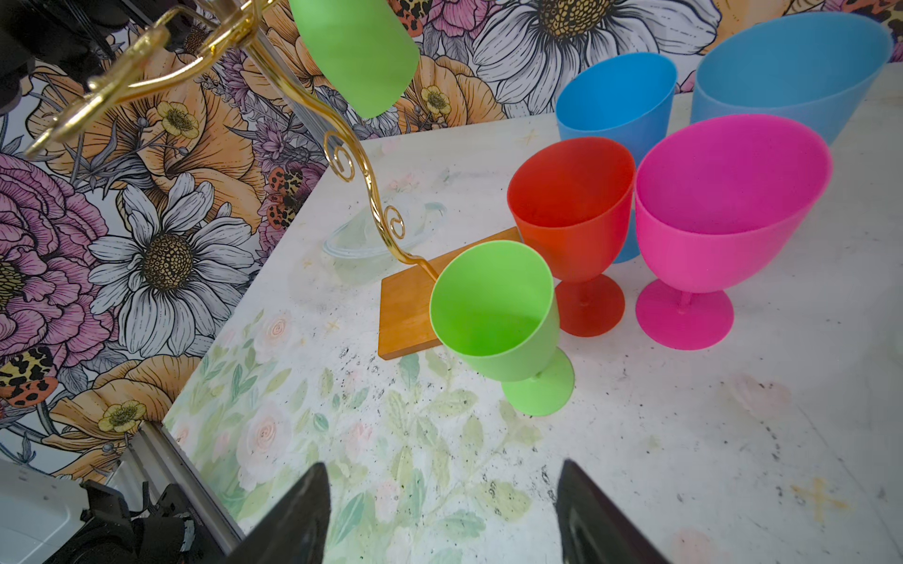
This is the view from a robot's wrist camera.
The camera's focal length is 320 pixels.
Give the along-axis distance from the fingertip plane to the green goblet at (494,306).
I'd say 173 millimeters.
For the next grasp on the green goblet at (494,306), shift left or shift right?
My answer: right.
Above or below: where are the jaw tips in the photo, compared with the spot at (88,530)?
In the photo, the jaw tips are above the spot at (88,530).
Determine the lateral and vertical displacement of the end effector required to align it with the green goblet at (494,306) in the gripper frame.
Go 46 millimeters to the right and 38 millimeters down.
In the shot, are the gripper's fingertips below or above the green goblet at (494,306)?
The gripper's fingertips appear below the green goblet at (494,306) in the shot.
